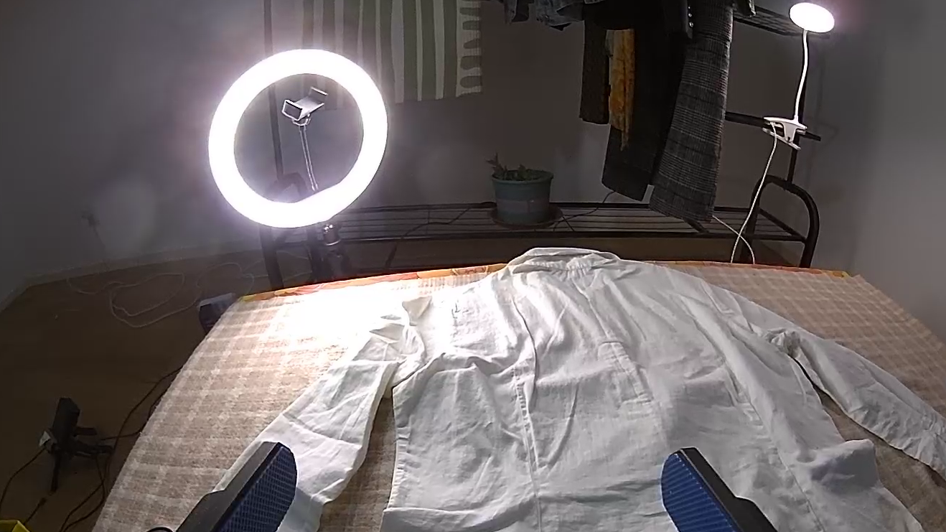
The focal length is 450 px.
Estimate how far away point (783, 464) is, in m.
0.28
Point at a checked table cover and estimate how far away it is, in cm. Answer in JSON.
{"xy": [243, 372], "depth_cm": 43.2}
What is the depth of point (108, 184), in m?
1.20
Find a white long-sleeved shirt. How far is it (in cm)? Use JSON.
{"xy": [545, 444], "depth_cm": 32.7}
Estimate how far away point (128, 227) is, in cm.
129.8
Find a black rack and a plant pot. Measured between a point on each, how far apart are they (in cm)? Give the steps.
Black rack: at (545, 222), depth ≈ 96.8 cm
Plant pot: at (521, 197), depth ≈ 94.3 cm
Difference across the image ≈ 7.4 cm
Depth difference = 96.8 − 94.3 = 2.5 cm
Distance = √(difference across the image² + depth difference²) = √(7.4² + 2.5²) = 7.8 cm
